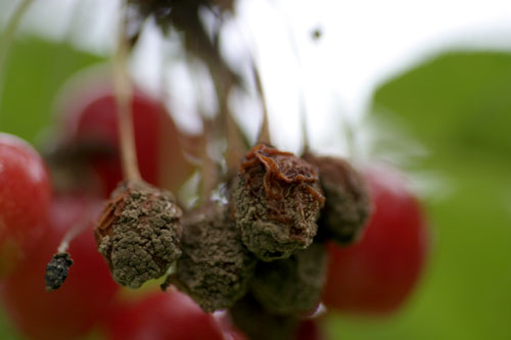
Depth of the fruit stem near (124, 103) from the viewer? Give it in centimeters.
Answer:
15.7 centimeters
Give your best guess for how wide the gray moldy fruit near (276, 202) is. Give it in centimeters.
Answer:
1.1 centimeters
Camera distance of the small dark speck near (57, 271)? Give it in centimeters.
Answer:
12.0 centimeters
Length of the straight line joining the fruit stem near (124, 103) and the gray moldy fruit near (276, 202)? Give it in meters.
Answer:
0.043 meters
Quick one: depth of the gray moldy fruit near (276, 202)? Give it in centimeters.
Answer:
12.3 centimeters
